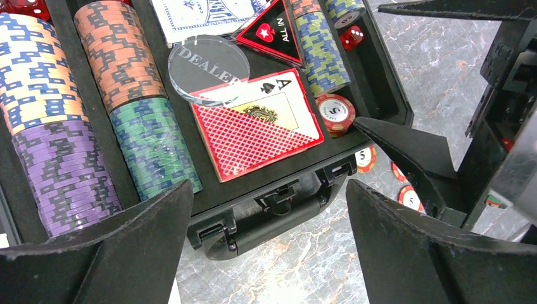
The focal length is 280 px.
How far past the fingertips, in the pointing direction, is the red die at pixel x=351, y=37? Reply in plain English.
18.6 cm forward.
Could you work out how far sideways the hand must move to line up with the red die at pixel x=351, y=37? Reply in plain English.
Estimate: 8.4 cm to the right.
